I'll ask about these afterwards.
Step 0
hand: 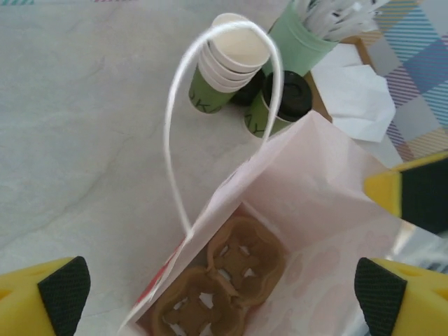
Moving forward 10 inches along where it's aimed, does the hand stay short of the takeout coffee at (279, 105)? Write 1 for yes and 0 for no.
1
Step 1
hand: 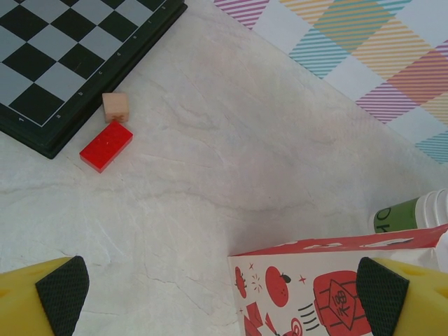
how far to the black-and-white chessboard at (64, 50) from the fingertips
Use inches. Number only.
14.5
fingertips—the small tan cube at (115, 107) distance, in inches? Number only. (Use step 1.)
12.4
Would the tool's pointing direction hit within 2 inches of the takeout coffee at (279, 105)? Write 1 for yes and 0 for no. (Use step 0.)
0
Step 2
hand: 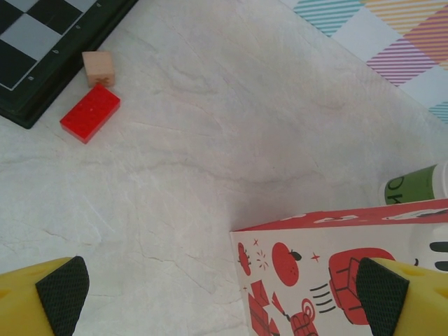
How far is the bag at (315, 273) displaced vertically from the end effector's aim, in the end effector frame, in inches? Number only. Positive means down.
+3.7
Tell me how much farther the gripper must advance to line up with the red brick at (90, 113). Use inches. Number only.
9.2
